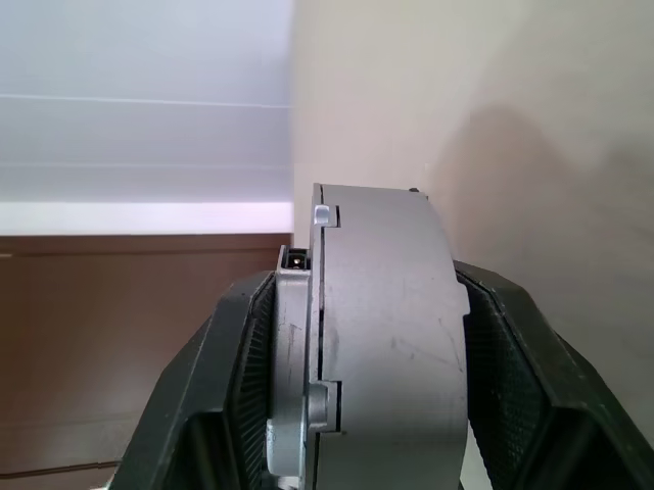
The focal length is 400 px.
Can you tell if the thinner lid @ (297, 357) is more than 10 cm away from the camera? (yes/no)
No
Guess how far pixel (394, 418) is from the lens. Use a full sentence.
Seen from the camera, pixel (394, 418) lies at a depth of 6.7 cm.
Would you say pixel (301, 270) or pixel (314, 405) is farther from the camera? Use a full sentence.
In this photo, of pixel (301, 270) and pixel (314, 405), the more distant one is pixel (301, 270).
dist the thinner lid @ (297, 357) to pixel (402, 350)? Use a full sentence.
From the thinner lid @ (297, 357) to pixel (402, 350) it is 1.9 cm.
